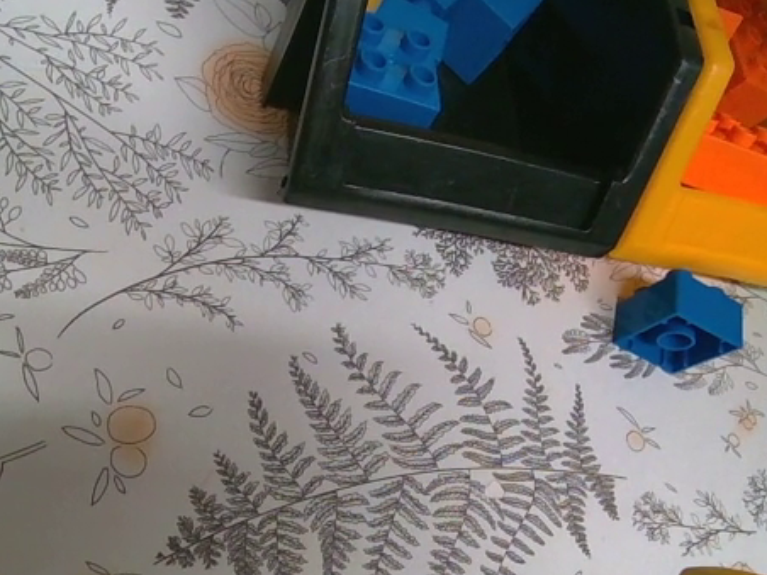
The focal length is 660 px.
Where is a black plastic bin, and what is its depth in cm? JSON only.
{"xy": [531, 156], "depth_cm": 20.7}
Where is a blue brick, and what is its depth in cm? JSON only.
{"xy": [679, 324], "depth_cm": 24.7}
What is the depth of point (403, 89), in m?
0.197
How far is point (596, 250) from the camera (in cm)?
22.7
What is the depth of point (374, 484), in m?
0.202
